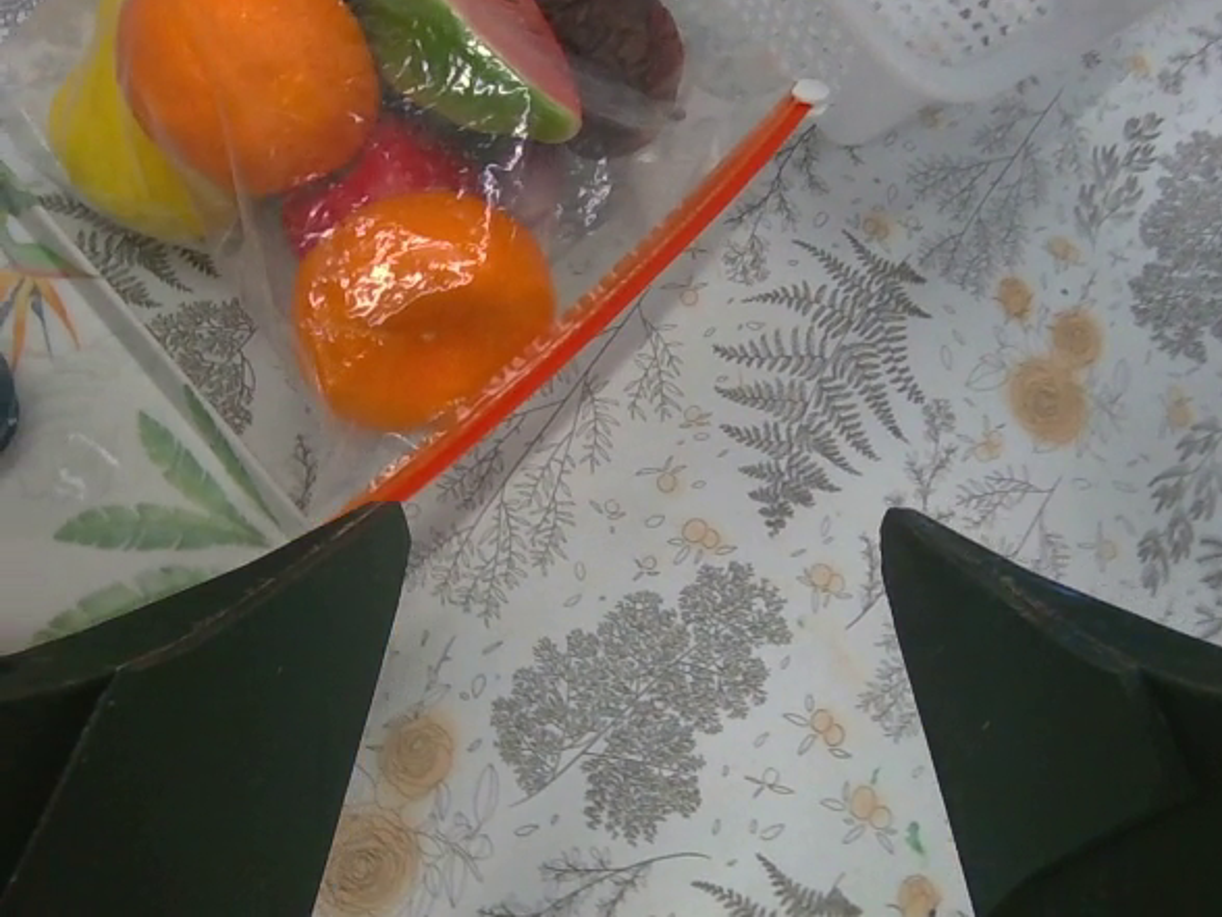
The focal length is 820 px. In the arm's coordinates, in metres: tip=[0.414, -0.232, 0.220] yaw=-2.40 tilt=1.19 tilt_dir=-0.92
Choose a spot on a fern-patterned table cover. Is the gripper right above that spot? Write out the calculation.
Fern-patterned table cover: pixel (1031, 319)
Going straight down, the gripper lands at: (538, 610)
Offset right in the image: about 0.243 m
Offset up in the image: about 0.149 m
Image right, in the arm's axes = (cos(yaw), sin(yaw)) = (cos(-2.40), sin(-2.40)) = (-0.737, -0.675)
Image up, in the arm's axes = (-sin(yaw), cos(yaw)) = (0.675, -0.737)
Move = offset right * image right + offset up * image up = 0.243 * (-0.737, -0.675) + 0.149 * (0.675, -0.737) = (-0.079, -0.274) m
Target = tip + move = (0.414, -0.232) + (-0.079, -0.274) = (0.335, -0.506) m
Distance to move = sqrt((-0.079)^2 + (-0.274)^2) = 0.285 m
Lined up (within 0.02 m)? 0.285 >= 0.02, so no
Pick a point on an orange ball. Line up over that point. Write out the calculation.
Orange ball: pixel (246, 63)
Going straight down, the gripper lands at: (538, 610)
Offset right in the image: about -0.104 m
Offset up in the image: about 0.141 m
Image right, in the arm's axes = (cos(yaw), sin(yaw)) = (cos(-2.40), sin(-2.40)) = (-0.737, -0.675)
Image up, in the arm's axes = (-sin(yaw), cos(yaw)) = (0.675, -0.737)
Move = offset right * image right + offset up * image up = -0.104 * (-0.737, -0.675) + 0.141 * (0.675, -0.737) = (0.172, -0.034) m
Target = tip + move = (0.414, -0.232) + (0.172, -0.034) = (0.586, -0.266) m
Distance to move = sqrt(0.172^2 + (-0.034)^2) = 0.175 m
Lined up before the move (within 0.02 m)? 0.175 >= 0.02, so no
